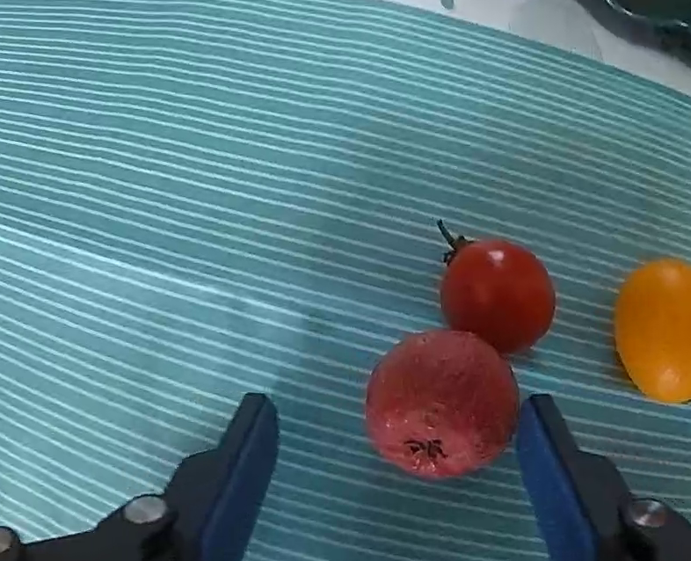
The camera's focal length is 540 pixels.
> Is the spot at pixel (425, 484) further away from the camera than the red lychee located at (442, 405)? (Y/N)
Y.
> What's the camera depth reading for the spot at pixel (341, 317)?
The spot at pixel (341, 317) sits about 14.0 centimetres away.
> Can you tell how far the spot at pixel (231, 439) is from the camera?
9.9 centimetres from the camera.
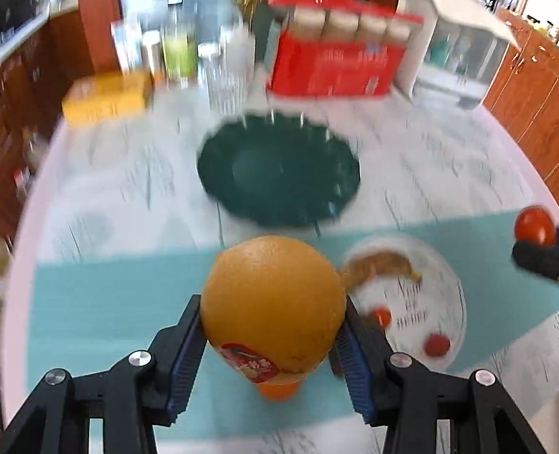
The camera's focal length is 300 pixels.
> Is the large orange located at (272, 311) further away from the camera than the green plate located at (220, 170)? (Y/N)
N.
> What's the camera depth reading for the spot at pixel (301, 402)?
The spot at pixel (301, 402) sits about 27.7 centimetres away.
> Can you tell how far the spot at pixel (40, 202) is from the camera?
37.2 centimetres from the camera.
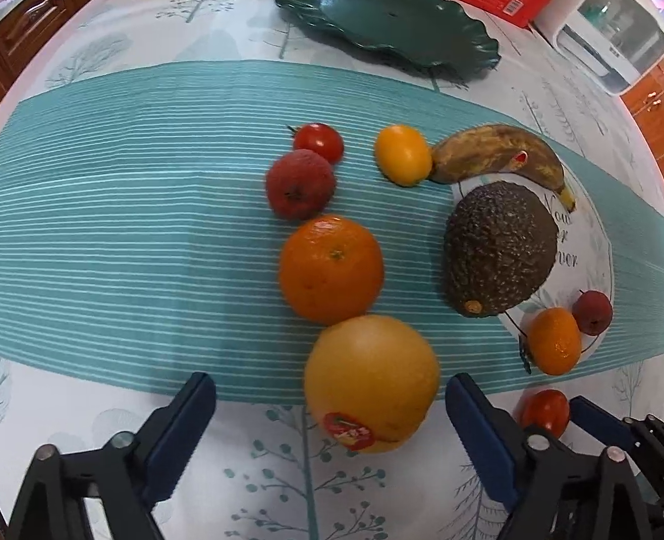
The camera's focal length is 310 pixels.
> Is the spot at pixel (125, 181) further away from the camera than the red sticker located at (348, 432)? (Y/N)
Y.
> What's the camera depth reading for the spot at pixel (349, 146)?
The spot at pixel (349, 146) sits about 18.1 centimetres away.
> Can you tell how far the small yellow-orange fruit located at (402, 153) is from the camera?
15.6 centimetres from the camera.
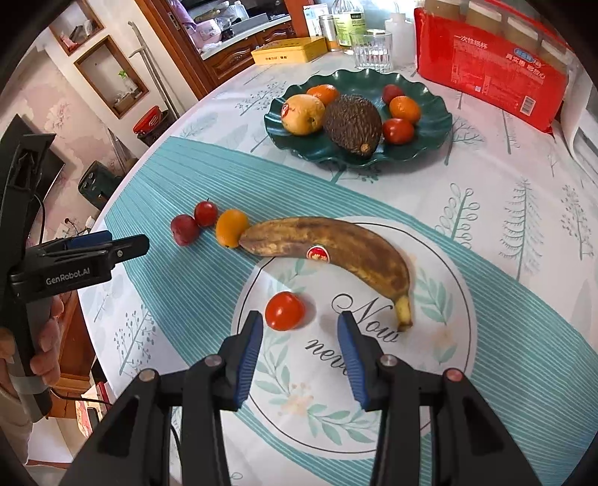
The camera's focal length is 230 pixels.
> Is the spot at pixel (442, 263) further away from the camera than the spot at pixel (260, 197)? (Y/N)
N.
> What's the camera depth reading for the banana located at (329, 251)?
The banana located at (329, 251) sits about 16.2 centimetres away.
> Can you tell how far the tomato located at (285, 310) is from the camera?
16.0 centimetres from the camera.
